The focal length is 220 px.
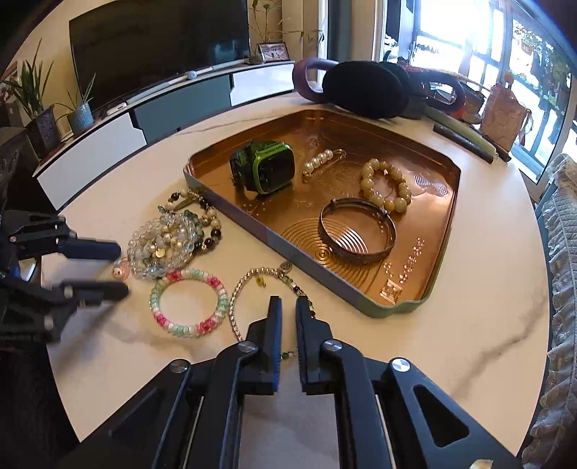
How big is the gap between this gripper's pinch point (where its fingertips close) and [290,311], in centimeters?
0.4

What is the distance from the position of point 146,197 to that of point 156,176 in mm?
42

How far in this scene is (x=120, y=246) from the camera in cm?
16.4

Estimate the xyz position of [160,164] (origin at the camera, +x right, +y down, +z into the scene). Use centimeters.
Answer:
(-17.2, -11.0, 25.2)

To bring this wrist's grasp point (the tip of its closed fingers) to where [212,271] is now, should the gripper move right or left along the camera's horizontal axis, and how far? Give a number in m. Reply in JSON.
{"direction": "left", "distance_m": 0.053}

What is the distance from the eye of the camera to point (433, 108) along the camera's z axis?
38.4 centimetres

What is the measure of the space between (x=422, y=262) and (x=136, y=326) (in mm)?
214

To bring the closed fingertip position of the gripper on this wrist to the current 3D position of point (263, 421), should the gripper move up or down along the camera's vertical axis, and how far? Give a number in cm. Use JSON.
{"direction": "down", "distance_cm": 5.6}

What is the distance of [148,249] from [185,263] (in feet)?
0.121

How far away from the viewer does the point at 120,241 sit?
16.7cm

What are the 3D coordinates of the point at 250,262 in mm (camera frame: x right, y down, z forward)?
(-25, 12, 152)

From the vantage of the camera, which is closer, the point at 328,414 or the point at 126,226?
the point at 328,414

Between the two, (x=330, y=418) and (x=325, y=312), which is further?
(x=325, y=312)

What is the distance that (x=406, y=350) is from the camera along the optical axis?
11.0 cm

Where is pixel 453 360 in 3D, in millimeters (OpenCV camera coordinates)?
(109, 76, 101)

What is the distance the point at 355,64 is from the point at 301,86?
130 mm

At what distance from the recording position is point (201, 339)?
118 millimetres

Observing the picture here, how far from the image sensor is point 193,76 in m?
0.889

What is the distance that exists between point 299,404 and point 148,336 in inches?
4.06

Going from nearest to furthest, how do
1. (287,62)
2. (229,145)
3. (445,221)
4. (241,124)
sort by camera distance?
(445,221), (229,145), (241,124), (287,62)

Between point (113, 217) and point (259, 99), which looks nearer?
point (113, 217)

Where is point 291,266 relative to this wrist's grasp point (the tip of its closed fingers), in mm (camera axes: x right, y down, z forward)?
(2, -23, 20)

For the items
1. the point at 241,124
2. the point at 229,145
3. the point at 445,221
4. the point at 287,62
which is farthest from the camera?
the point at 287,62

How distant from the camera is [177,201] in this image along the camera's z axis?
19.6 centimetres

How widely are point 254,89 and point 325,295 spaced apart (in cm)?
149.2

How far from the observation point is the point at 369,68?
0.802 feet

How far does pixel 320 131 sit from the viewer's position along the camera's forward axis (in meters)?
0.292
